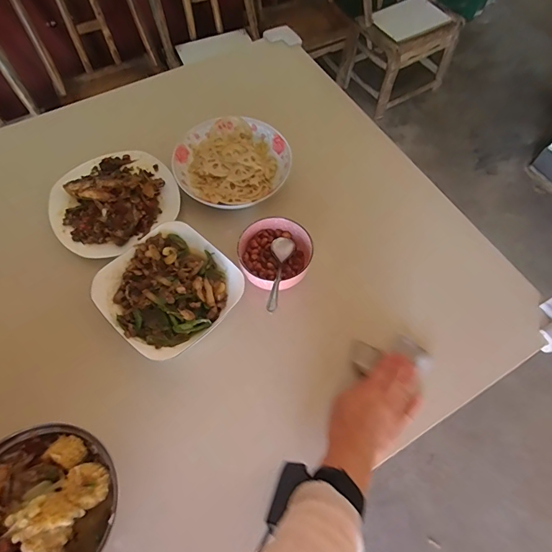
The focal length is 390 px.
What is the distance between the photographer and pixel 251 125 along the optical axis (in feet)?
2.260

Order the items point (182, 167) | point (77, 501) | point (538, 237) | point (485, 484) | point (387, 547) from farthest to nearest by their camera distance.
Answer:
point (538, 237) → point (485, 484) → point (387, 547) → point (182, 167) → point (77, 501)

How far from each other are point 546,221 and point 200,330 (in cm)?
158.7

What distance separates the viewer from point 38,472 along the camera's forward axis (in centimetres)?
36.1

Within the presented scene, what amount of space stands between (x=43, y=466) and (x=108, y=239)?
33.7 cm

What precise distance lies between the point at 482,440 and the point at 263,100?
43.73 inches

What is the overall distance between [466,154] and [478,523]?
1.362 meters

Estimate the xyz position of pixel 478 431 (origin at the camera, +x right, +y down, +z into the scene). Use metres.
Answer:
(0.589, 0.452, 1.135)

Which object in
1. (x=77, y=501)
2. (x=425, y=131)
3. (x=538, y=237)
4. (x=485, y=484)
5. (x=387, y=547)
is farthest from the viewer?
(x=425, y=131)

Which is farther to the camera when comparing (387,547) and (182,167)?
(387,547)

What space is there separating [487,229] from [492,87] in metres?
0.831

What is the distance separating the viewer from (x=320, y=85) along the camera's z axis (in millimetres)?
896

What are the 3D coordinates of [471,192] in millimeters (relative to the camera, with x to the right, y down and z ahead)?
(787, -336, 1571)

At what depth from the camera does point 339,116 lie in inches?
35.40

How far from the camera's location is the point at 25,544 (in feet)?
1.046

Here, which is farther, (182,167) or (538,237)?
(538,237)

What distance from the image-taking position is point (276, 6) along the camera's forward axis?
155.6 cm

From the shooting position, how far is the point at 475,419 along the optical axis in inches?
45.16

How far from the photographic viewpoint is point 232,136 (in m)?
0.693

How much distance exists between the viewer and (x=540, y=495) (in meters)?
1.080

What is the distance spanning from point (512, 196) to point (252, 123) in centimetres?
133.0

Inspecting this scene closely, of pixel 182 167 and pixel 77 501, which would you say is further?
pixel 182 167

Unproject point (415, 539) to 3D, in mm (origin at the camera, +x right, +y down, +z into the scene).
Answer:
(349, 662, 980)
